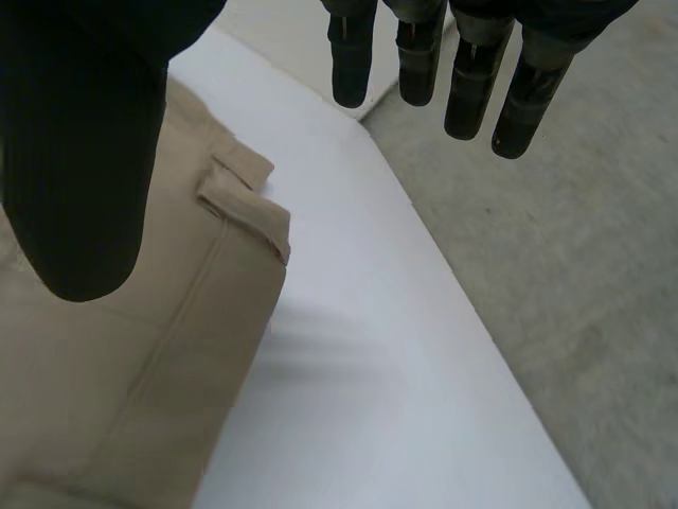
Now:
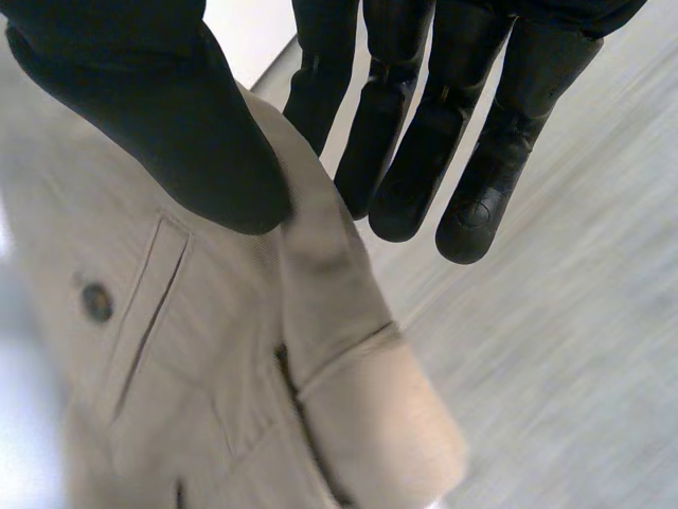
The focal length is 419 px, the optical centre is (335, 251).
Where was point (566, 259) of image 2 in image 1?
out of view
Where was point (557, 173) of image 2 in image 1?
out of view
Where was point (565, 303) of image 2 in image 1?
out of view
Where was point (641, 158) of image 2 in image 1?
out of view
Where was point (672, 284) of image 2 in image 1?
out of view
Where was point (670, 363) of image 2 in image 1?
out of view
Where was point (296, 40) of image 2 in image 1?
out of view
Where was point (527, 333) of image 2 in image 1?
out of view
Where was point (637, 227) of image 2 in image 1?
out of view
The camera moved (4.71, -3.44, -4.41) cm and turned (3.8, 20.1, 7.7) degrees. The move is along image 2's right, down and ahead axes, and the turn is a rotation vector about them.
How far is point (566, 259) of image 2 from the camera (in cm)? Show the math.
In image 1: out of view, so can't triangulate
Depth ~ 55.8 cm
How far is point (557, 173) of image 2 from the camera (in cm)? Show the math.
In image 1: out of view, so can't triangulate
Depth ~ 58.5 cm
